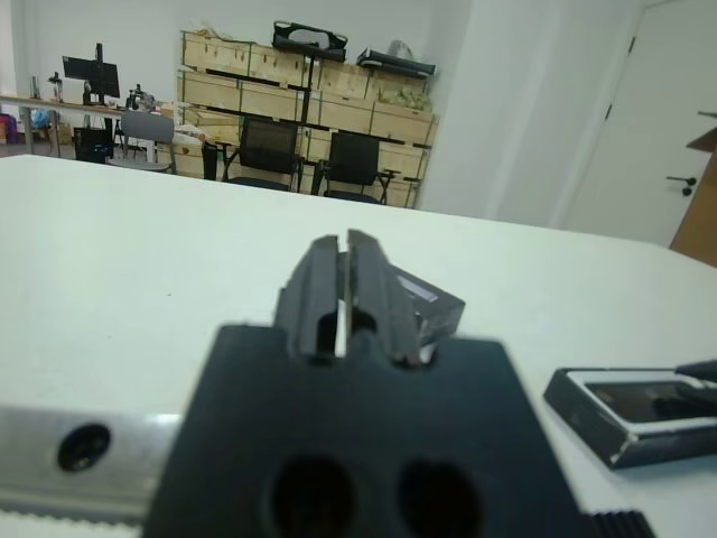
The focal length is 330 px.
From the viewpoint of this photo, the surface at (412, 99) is two hundred ninety-four centimetres away.
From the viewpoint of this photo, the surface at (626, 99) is two hundred twenty centimetres away.
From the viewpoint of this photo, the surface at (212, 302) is twenty-four centimetres away.
